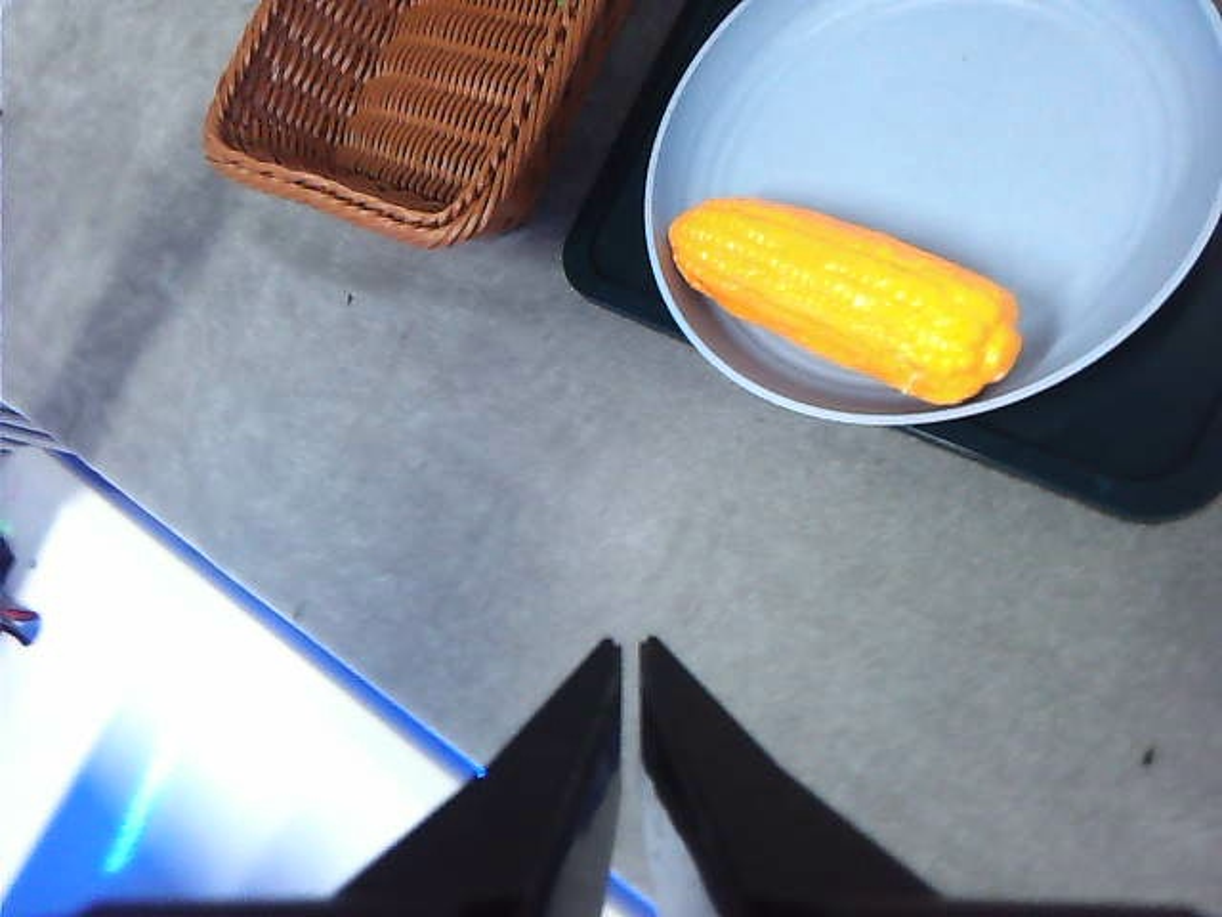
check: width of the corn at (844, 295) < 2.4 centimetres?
no

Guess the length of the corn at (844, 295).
about 13.2 centimetres

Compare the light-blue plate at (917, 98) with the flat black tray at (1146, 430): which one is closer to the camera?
the flat black tray

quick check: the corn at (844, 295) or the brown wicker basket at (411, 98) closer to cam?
the corn

